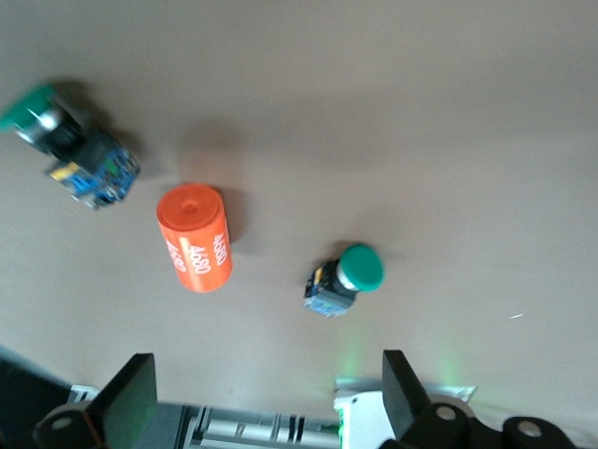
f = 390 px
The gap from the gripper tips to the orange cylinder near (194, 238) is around 0.118 m.
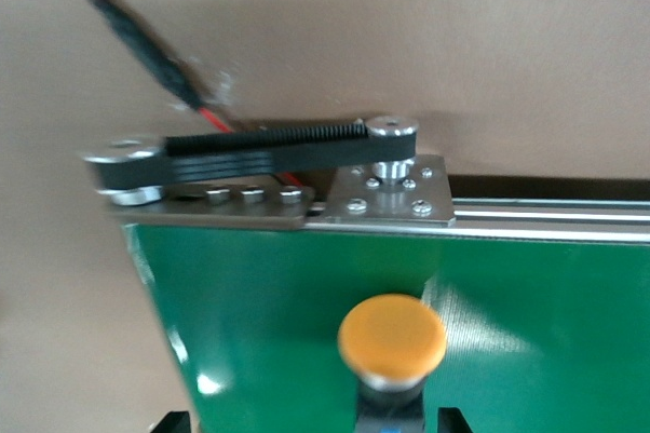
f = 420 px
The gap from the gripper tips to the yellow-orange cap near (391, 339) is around 0.043 m.
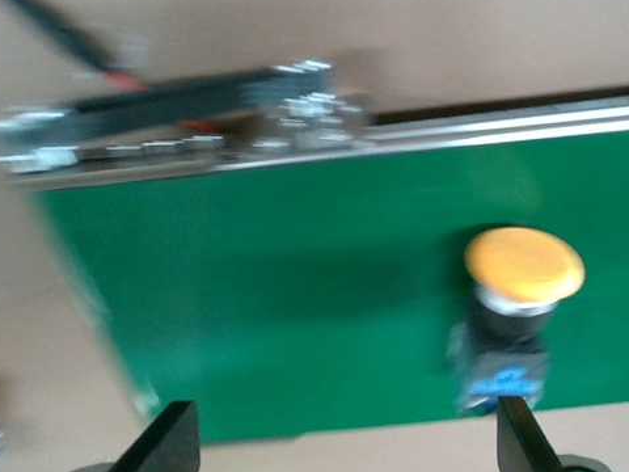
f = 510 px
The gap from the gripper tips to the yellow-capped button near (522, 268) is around 0.083 m.
